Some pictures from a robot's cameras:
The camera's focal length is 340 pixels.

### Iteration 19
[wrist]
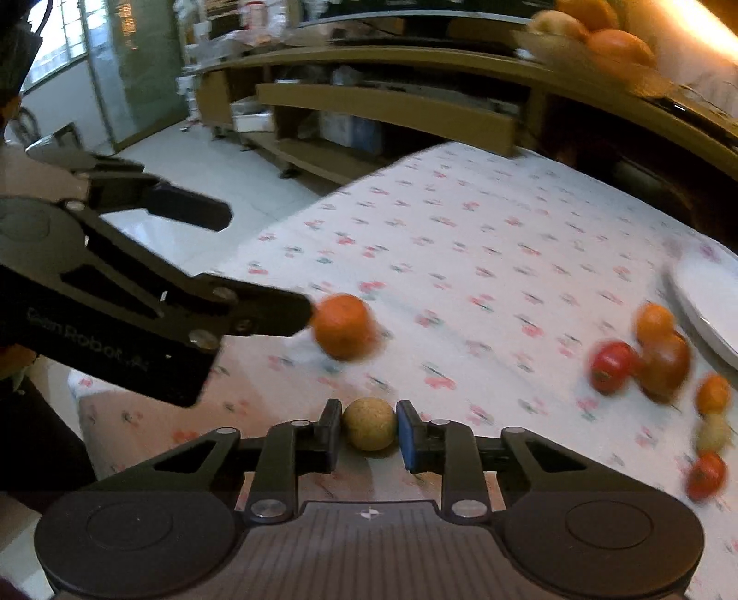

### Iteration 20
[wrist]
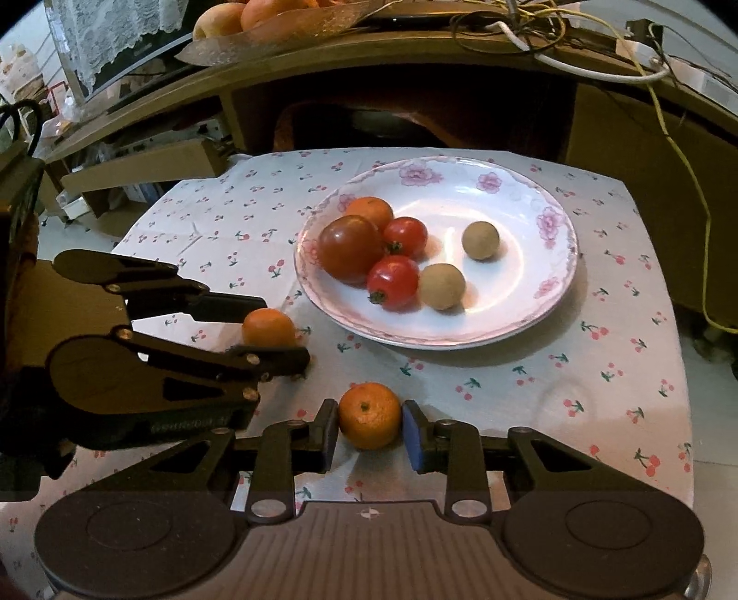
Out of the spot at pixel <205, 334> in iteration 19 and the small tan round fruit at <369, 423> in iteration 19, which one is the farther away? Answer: the small tan round fruit at <369, 423> in iteration 19
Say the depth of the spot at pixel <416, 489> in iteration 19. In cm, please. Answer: approx. 14.8 centimetres
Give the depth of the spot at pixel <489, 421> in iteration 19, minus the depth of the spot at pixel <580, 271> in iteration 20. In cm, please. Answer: -4.0 centimetres
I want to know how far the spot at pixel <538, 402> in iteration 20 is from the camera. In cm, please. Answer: approx. 16.3 centimetres
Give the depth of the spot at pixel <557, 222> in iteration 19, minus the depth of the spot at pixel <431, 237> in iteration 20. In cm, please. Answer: 4.9 centimetres
